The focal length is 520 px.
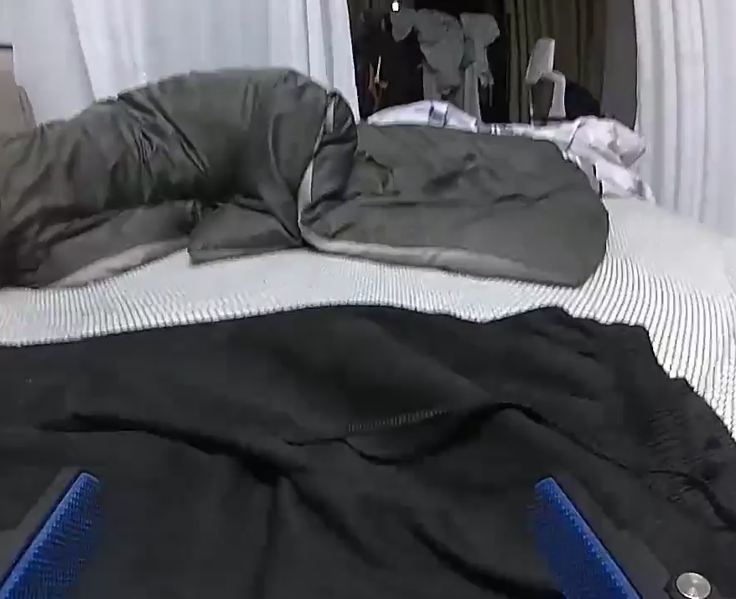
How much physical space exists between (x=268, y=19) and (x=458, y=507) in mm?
1853

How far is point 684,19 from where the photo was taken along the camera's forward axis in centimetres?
143.4

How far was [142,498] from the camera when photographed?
0.220 meters

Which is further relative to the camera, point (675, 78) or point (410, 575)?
point (675, 78)

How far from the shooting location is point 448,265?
1.674ft

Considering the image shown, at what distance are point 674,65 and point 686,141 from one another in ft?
0.943

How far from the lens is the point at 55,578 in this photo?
7.3 centimetres

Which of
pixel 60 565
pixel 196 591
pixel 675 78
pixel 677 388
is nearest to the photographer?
pixel 60 565

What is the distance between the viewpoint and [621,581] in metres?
0.069

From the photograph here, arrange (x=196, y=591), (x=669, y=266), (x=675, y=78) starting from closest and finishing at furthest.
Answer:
(x=196, y=591) < (x=669, y=266) < (x=675, y=78)

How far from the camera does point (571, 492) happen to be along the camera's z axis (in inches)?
3.88

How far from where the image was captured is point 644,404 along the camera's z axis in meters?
0.268

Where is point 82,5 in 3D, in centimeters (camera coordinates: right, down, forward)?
(-105.4, -115.6, 151.5)

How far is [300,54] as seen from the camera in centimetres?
166.2

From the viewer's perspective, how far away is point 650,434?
250 mm

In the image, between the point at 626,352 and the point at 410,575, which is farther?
the point at 626,352

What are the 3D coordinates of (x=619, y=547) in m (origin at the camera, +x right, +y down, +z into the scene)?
(0.047, 0.044, 0.079)

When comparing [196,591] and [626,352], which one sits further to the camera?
[626,352]

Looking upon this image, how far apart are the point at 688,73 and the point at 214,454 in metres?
2.019

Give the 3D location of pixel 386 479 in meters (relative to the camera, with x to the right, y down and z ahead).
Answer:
(0.010, 0.084, 0.231)

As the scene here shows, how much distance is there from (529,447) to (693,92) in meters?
1.916

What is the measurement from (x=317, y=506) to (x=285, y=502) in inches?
0.63

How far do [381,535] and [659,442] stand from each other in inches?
6.38
